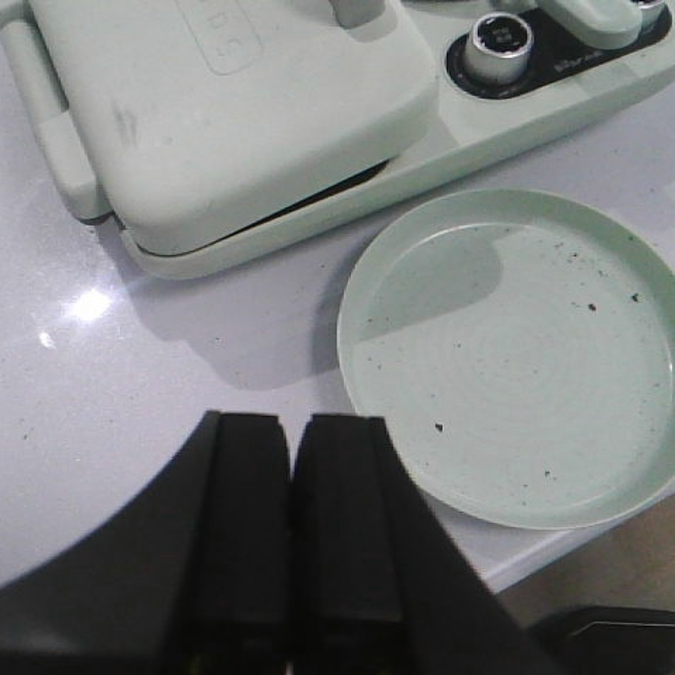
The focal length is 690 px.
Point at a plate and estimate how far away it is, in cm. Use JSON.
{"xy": [524, 344], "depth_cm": 36.9}
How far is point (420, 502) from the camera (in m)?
0.09
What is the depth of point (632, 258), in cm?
38.2
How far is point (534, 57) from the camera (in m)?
0.38
